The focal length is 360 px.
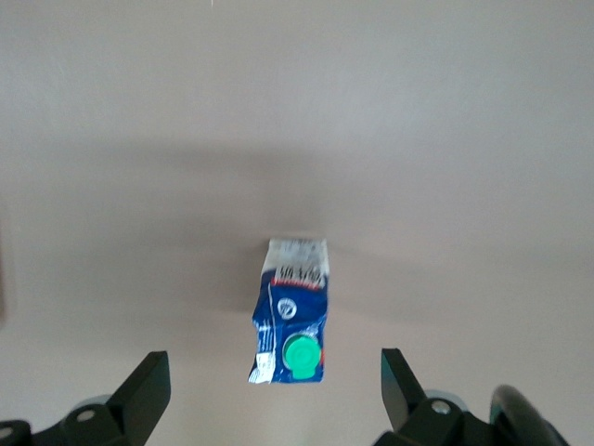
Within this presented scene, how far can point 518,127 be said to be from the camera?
17.49 inches

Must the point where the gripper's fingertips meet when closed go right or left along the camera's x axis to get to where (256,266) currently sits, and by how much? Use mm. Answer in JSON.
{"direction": "left", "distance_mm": 48}

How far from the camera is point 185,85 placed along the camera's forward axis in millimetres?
439

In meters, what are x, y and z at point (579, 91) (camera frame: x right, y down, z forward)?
(0.340, -0.161, 0.432)

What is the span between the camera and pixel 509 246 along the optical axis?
485 mm

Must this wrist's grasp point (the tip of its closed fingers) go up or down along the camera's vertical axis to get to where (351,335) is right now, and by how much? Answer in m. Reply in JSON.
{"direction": "down", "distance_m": 0.103}

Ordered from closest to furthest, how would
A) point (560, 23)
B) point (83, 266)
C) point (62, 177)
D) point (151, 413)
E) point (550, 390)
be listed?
point (151, 413)
point (560, 23)
point (62, 177)
point (83, 266)
point (550, 390)

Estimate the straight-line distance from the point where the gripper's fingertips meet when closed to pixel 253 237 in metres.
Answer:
0.331

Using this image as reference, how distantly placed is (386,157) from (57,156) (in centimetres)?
42.7

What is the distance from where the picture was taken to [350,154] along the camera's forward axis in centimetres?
45.7

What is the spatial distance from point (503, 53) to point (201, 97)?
1.202 feet

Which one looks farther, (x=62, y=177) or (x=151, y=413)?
(x=62, y=177)

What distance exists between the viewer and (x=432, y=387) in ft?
1.790

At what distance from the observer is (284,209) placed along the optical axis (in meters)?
0.477

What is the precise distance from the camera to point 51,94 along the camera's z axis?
44.5 centimetres

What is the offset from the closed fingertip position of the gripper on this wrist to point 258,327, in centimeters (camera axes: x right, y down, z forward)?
(-2.3, 2.6, 13.5)

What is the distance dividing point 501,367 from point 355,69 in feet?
1.565

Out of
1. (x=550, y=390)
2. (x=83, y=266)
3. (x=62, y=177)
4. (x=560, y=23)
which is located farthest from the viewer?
(x=550, y=390)

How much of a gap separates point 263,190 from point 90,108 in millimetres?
240

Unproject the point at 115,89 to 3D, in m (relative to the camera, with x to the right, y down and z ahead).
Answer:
(-0.228, -0.167, 0.441)

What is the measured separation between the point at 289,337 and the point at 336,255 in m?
0.205

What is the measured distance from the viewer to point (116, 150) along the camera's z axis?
46.1cm

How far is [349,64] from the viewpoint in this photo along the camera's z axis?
42.9 centimetres

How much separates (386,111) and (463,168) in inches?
4.88

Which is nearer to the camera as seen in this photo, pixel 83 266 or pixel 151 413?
pixel 151 413

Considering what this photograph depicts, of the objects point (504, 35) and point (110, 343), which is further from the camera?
point (110, 343)

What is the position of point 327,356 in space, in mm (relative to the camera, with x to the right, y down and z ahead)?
(42, 196, 534)
